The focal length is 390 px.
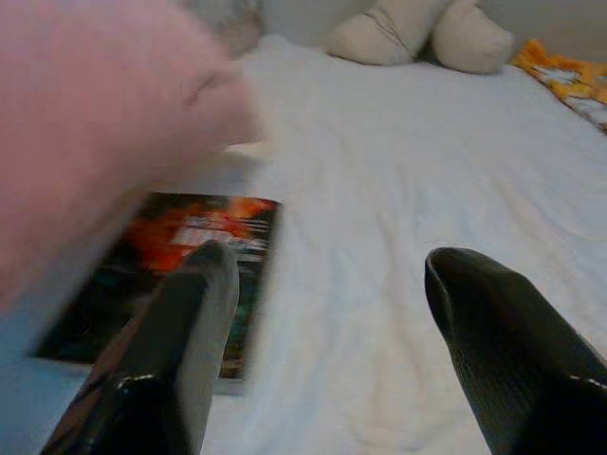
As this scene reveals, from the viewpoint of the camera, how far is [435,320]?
0.100 meters

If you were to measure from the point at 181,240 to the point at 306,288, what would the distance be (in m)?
0.123

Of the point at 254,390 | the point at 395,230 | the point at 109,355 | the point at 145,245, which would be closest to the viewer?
the point at 109,355

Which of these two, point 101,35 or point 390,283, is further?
point 390,283

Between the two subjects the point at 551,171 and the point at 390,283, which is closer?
the point at 390,283

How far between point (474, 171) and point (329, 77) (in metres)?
0.453

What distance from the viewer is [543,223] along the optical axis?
0.452 meters

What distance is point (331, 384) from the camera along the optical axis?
0.266m

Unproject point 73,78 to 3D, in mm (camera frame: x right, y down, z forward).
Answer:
(-154, -100, 262)

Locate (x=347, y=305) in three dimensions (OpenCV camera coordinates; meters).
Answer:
(0.039, 0.067, 0.323)

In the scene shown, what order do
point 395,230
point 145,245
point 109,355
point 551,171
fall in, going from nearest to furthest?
1. point 109,355
2. point 145,245
3. point 395,230
4. point 551,171

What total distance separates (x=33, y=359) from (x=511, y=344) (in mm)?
297

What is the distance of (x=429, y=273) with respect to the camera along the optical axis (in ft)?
0.329

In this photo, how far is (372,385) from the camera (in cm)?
26.8

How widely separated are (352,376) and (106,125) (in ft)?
0.817

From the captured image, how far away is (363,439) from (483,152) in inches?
20.08

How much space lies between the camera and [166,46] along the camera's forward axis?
0.318m

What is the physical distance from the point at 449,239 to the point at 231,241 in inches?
9.00

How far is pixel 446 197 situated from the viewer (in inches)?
18.96

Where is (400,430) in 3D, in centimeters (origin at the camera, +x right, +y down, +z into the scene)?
(6.4, 13.1, 24.5)

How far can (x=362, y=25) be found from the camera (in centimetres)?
100.9

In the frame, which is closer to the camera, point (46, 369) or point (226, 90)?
point (46, 369)

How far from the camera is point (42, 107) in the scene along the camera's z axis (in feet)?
0.808
